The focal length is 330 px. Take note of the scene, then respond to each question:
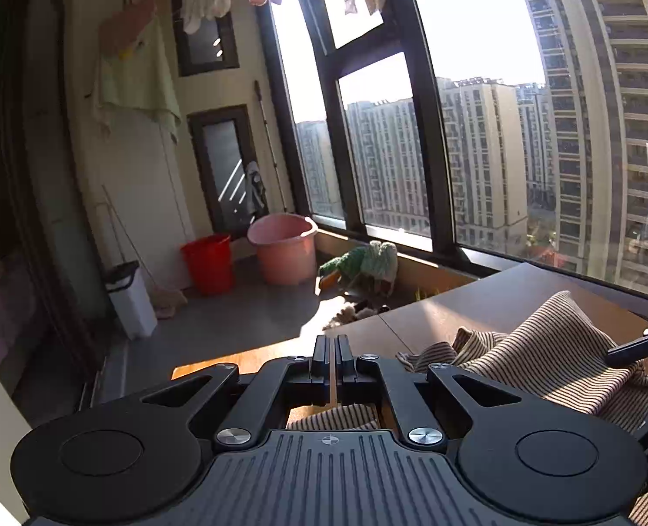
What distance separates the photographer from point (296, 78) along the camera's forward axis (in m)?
1.982

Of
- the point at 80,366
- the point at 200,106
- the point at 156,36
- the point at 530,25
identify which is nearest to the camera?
the point at 530,25

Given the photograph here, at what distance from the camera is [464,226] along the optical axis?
1245 millimetres

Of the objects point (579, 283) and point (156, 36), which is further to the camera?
point (156, 36)

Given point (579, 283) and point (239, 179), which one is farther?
point (239, 179)

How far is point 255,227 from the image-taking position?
2079mm

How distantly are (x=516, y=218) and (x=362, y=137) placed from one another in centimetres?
92.5

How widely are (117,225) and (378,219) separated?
1.588 metres

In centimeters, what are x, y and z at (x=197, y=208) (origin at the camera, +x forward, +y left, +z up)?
(212.9, 88.2, 37.9)

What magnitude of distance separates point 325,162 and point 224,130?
2.524 ft

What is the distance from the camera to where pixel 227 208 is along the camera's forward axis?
2.239m

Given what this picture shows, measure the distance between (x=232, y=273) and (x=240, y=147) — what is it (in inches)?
35.18

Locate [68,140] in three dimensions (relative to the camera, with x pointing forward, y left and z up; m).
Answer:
(1.511, 1.654, 0.795)

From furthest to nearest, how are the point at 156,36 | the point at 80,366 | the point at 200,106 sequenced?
the point at 200,106, the point at 156,36, the point at 80,366

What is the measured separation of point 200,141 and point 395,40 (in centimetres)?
149.1

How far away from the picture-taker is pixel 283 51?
6.491ft

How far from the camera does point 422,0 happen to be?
3.049ft

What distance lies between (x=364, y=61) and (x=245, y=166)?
3.939ft

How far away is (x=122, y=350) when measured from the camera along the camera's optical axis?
4.713ft

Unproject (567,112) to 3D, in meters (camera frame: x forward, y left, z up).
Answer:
(0.690, -0.723, 0.452)

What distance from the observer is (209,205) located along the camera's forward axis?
2170 mm

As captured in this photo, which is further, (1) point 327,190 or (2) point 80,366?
(1) point 327,190

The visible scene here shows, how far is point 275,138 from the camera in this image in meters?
2.240
